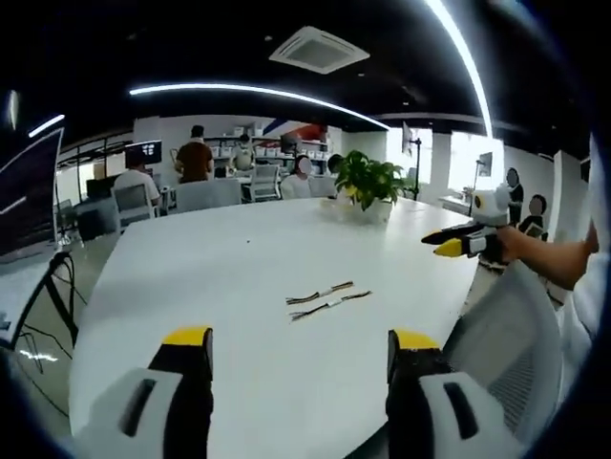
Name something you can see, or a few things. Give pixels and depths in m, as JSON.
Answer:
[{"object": "white tabletop", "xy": [239, 277], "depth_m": 0.441}]

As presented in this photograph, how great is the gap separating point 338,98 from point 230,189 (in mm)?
4532

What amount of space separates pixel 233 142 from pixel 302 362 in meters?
5.91

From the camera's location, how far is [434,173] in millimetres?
4580

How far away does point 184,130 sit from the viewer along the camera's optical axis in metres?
4.21

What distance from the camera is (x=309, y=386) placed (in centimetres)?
20.4

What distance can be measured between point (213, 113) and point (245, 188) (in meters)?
3.42

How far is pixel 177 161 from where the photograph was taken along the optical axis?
6.674ft

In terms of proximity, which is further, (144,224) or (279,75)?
(279,75)

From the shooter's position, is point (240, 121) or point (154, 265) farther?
point (240, 121)

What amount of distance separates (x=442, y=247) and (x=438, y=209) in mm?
1562

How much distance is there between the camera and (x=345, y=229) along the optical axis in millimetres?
802

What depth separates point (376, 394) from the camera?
7.34 inches

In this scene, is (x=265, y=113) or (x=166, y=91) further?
(x=265, y=113)

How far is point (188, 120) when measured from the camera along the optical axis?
4.17 m

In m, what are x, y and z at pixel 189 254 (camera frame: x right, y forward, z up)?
(-0.337, 0.528, -0.050)

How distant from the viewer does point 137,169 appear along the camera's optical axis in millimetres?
1547

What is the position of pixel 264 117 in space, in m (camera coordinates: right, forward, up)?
(-1.164, 5.233, 3.639)
